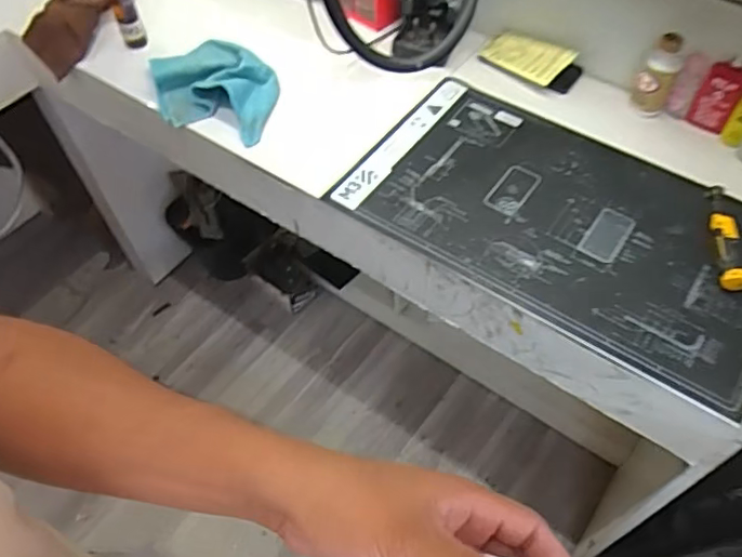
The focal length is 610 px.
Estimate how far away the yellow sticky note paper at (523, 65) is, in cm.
99.0
